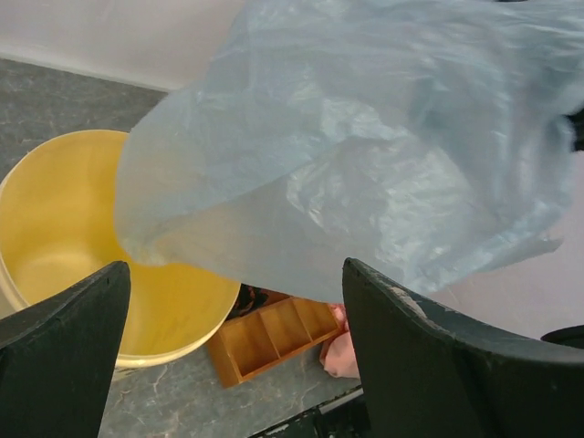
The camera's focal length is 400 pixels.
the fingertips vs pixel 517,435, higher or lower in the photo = higher
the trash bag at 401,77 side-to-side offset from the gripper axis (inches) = right 3.6
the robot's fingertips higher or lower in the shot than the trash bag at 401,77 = lower
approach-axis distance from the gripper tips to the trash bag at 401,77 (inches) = 4.5
